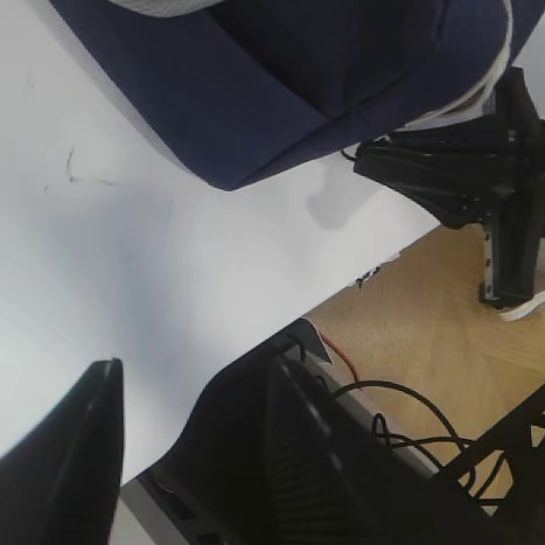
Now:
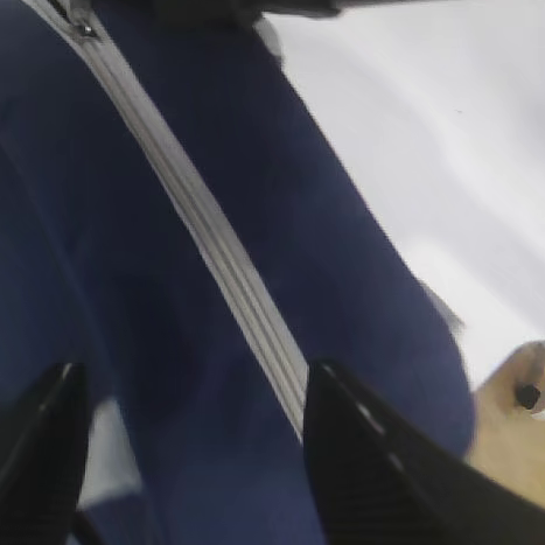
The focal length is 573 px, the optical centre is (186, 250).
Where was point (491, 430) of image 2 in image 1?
[458, 324]
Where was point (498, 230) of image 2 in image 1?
[544, 42]
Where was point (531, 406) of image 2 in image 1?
[500, 308]
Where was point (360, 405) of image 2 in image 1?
on the gripper
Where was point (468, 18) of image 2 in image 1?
out of view
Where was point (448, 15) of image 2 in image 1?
out of view
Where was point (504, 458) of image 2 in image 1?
[465, 351]
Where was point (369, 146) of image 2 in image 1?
out of view
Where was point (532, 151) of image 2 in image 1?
out of view
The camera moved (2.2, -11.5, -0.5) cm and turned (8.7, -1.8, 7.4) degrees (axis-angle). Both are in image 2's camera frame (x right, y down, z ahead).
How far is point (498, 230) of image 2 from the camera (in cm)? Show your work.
Same point in image 1: (544, 42)
Lens distortion: small
Without the rotation = (544, 42) rotated by (-8.7, 1.8, -7.4) degrees = (528, 89)
Parallax in y = 89 - 230 = -141 px
Pixels from centre = 89 - 250 = -161 px
Depth = (focal length * move down - pixels from centre * move ahead) / parallax = (573 * (-11.5) - (-161) * (-0.5)) / (-141) = (-6589.5 - 80.5) / (-141) = -6670 / (-141) = 47.3 cm
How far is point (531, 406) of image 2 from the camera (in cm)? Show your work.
Same point in image 1: (500, 308)
Lens distortion: small
Without the rotation = (500, 308) rotated by (-8.7, 1.8, -7.4) degrees = (542, 355)
Parallax in y = 355 - 406 = -51 px
Pixels from centre = 355 - 250 = 105 px
Depth = (focal length * move down - pixels from centre * move ahead) / parallax = (573 * (-11.5) - 105 * (-0.5)) / (-51) = (-6589.5 - (-52.5)) / (-51) = -6537 / (-51) = 128.2 cm
